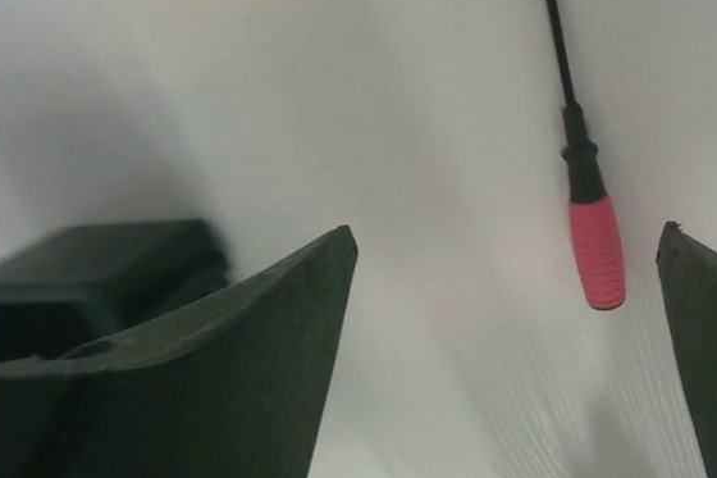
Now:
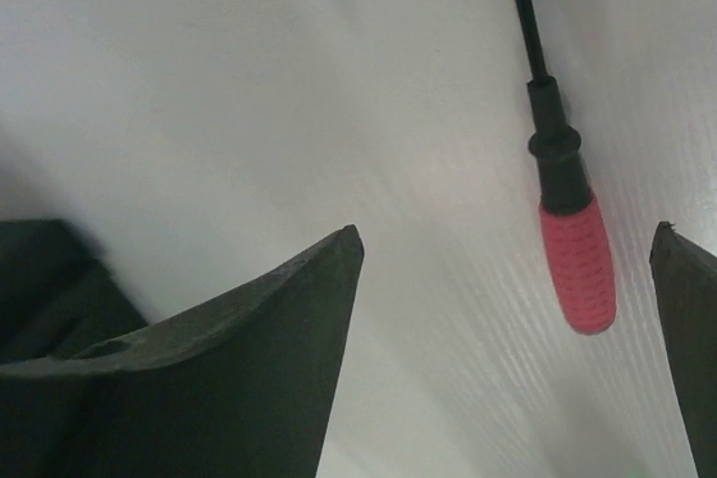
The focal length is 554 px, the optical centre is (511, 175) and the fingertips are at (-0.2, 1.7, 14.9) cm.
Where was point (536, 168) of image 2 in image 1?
[567, 171]
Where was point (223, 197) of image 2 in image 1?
[328, 199]
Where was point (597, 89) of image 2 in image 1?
[612, 114]
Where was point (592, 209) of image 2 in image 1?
[606, 201]
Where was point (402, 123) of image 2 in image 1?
[467, 139]
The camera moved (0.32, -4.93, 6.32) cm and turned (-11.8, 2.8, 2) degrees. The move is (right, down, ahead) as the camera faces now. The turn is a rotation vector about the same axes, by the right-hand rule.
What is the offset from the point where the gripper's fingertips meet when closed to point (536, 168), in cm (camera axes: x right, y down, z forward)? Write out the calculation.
In image 1: (567, 171)
Lens distortion: small
Without the rotation = (567, 171) rotated by (11.8, -2.8, -2) degrees = (538, 54)
Disparity in y = 54 − 168 = -114 px
Pixels from centre = 54 − 175 = -121 px
Depth = (focal length × move down − pixels from centre × move ahead) / disparity = (554 × (-4.93) − (-121) × 6.32) / (-114) = (-2731.22 − (-764.72)) / (-114) = -1966.5 / (-114) = 17.2 cm
Right of the camera = (x − centre x) × depth / focal length = (536 − 511) × 17.2 / 554 = 0.8 cm
Down from the camera = (y − centre y) × depth / focal length = (168 − 175) × 17.2 / 554 = -0.2 cm
From the fingertips = (right, down, depth) − fingertips = (0.8, -0.2, 17.2) − (-0.2, 1.7, 14.9) = (1.0, -1.9, 2.3) cm
Between the fingers? no
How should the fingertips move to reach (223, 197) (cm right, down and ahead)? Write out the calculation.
In image 1: (328, 199)
Lens distortion: small
Without the rotation = (328, 199) rotated by (11.8, -2.8, -2) degrees = (294, 91)
Disparity in y = 91 − 197 = -106 px
Pixels from centre = 91 − 175 = -84 px
Depth = (focal length × move down − pixels from centre × move ahead) / disparity = (554 × (-4.93) − (-84) × 6.32) / (-106) = (-2731.22 − (-530.88)) / (-106) = -2200.34 / (-106) = 20.8 cm
Right of the camera = (x − centre x) × depth / focal length = (223 − 511) × 20.8 / 554 = -10.8 cm
Down from the camera = (y − centre y) × depth / focal length = (197 − 175) × 20.8 / 554 = 0.8 cm
From the fingertips = (right, down, depth) − fingertips = (-10.8, 0.8, 20.8) − (-0.2, 1.7, 14.9) = (-10.6, -0.9, 5.9) cm
Between the fingers? no
